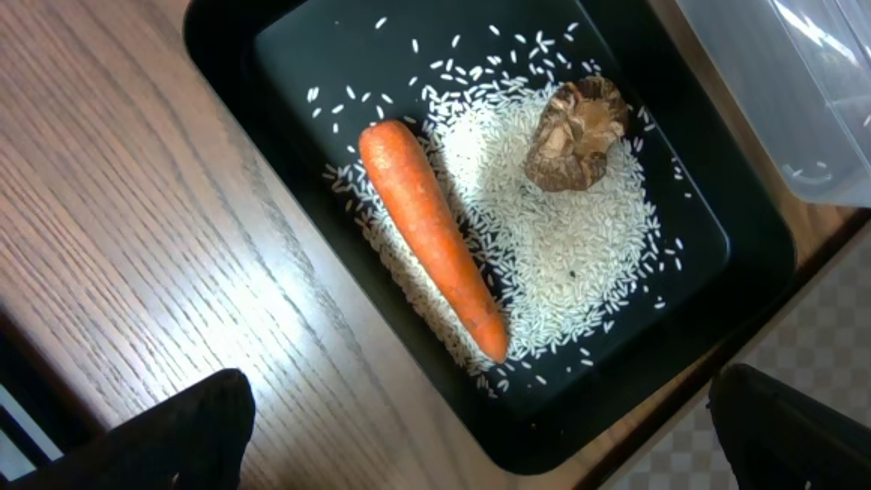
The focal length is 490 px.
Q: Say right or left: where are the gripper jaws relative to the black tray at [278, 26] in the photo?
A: right
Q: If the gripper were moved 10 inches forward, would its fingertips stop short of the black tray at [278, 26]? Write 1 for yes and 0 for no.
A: 0
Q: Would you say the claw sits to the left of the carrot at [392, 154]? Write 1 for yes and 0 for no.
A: 0
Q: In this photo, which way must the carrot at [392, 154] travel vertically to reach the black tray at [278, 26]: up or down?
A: up
